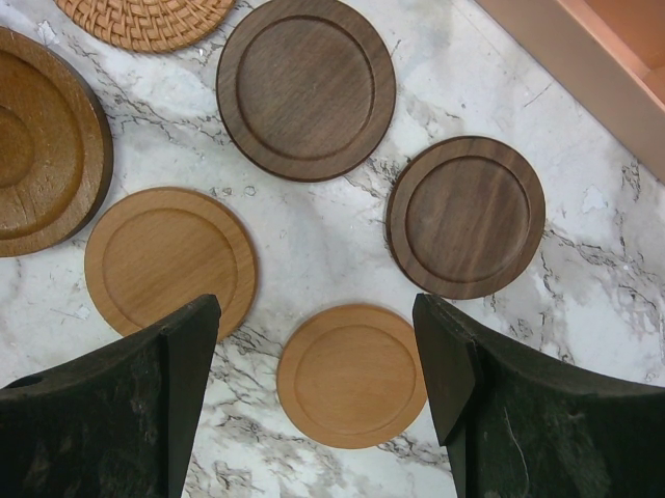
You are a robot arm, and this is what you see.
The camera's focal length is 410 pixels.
depth difference (pixel (423, 257) farther than pixel (127, 367))	14 cm
farthest of pixel (143, 25) and pixel (574, 205)	Pixel (574, 205)
depth at pixel (497, 184)	22 cm
line length pixel (460, 276) to pixel (143, 25)	21 cm
distance pixel (149, 277) to pixel (127, 367)	14 cm
pixel (460, 276) distance from lens	23 cm
estimated depth of pixel (149, 277)	22 cm
